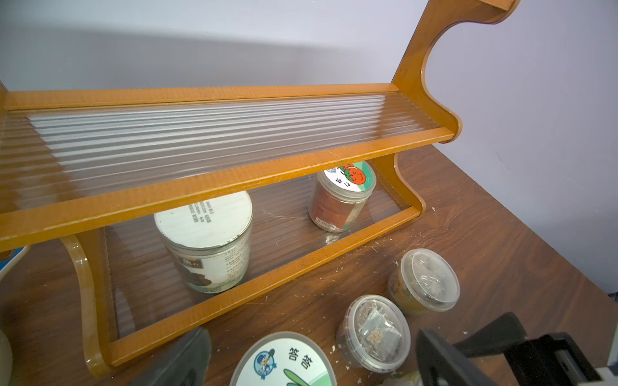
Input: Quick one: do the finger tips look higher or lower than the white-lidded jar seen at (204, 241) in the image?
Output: lower
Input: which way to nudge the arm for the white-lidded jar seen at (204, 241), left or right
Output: left
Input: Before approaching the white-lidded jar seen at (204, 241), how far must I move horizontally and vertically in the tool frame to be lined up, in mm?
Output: 89 mm to the left; 21 mm down
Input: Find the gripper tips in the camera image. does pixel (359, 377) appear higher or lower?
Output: lower
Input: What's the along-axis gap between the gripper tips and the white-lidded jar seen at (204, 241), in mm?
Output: 89 mm
